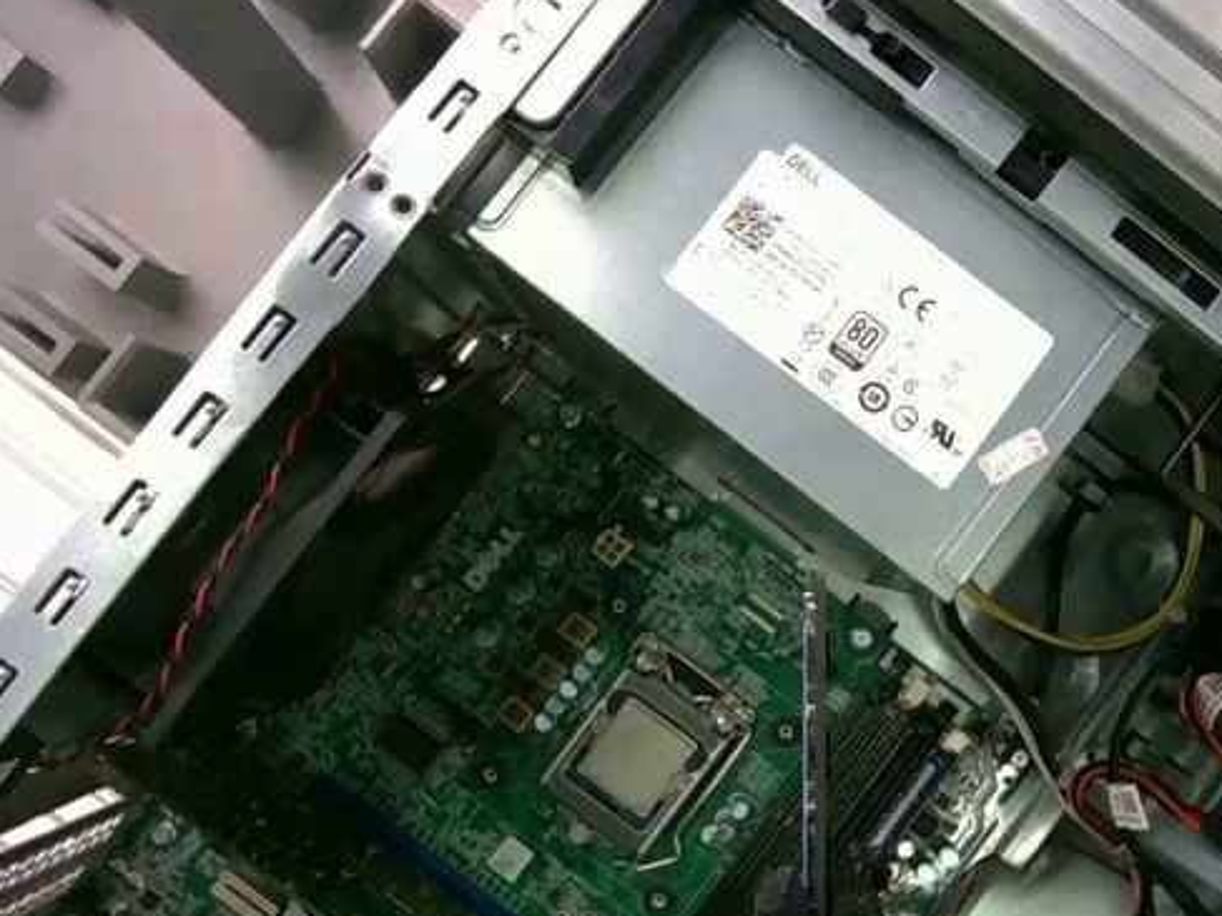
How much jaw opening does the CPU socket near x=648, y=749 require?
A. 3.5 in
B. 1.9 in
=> B. 1.9 in
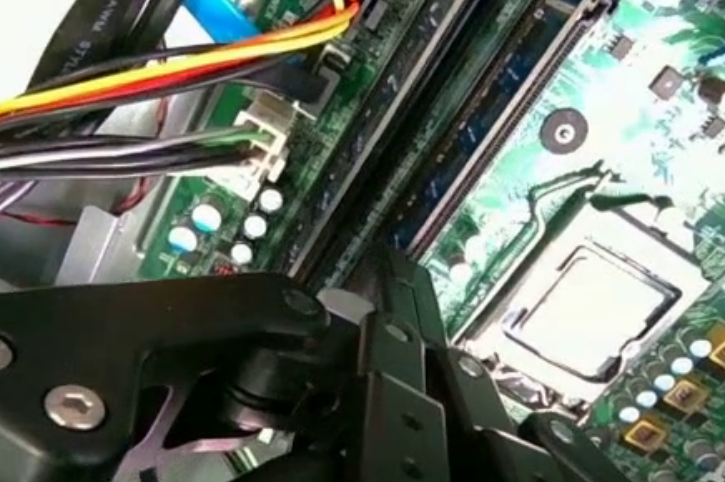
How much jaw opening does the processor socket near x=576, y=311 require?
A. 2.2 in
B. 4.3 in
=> A. 2.2 in
